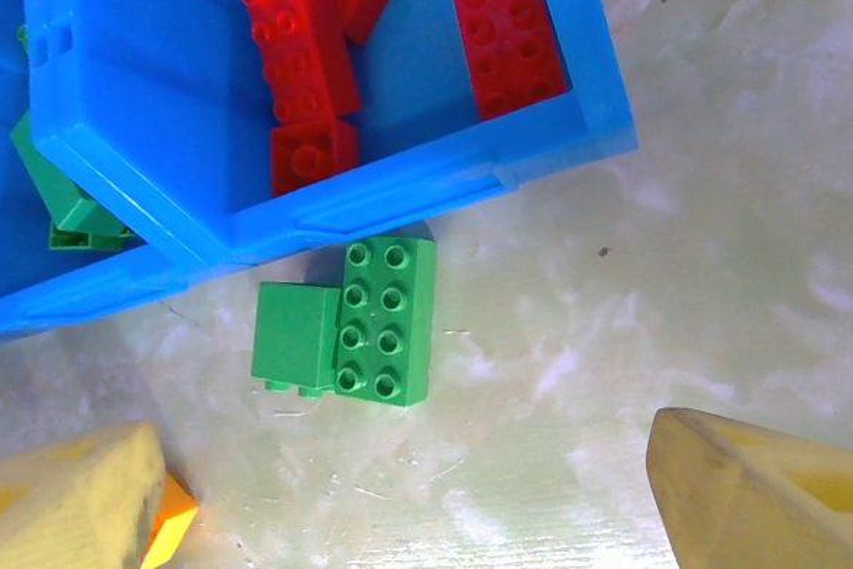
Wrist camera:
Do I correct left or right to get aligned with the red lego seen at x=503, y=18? Right.
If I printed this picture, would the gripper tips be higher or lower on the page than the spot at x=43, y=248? Lower.
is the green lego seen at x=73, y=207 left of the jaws Yes.
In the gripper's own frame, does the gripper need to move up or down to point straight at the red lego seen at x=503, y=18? Up.
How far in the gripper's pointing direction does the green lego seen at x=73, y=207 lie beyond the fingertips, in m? 0.153 m.
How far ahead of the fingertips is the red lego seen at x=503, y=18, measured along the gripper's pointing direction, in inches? 5.9 in.
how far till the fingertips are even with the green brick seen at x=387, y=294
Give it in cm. 11.5 cm.
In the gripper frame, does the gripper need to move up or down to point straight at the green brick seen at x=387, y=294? Down.
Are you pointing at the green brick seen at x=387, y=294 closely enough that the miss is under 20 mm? No.
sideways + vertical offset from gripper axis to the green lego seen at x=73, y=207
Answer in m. Left: 0.140 m, then down: 0.023 m.
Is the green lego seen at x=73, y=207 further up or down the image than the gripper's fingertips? Up.
